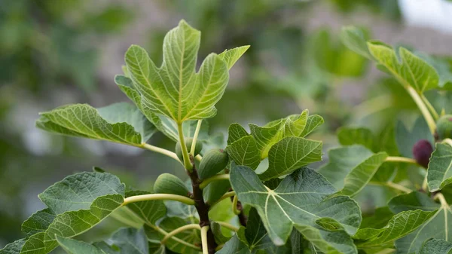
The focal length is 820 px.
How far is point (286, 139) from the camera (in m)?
0.819
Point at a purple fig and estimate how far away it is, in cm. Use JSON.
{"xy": [422, 152], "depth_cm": 100.5}
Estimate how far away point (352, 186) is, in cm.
95.7
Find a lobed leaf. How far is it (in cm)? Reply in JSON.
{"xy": [392, 229], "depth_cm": 82.4}
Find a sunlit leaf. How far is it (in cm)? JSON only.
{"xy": [179, 78], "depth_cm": 79.1}
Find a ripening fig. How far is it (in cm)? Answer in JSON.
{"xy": [170, 185], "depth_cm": 87.0}
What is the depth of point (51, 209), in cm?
84.9
